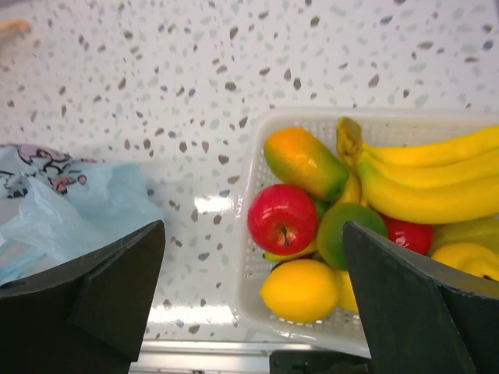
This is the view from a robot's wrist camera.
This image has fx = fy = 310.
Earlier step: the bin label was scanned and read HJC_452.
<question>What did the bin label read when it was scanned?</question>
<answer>HJC_452</answer>
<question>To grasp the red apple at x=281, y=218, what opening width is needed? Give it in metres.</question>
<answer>0.075 meters</answer>
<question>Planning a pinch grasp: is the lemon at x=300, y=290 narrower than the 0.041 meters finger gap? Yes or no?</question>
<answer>no</answer>
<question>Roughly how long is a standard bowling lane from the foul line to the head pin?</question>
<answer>About 18 metres (60 feet)</answer>
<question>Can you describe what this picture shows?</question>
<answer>A dark two-fingered gripper is above a white speckled surface that holds a pale basket of colourful fruit, with some light blue fabric on the left.</answer>
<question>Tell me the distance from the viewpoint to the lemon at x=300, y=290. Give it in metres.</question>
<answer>0.320 meters</answer>
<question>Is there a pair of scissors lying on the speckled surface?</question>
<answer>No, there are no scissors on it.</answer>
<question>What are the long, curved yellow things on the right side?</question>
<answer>Bananas</answer>
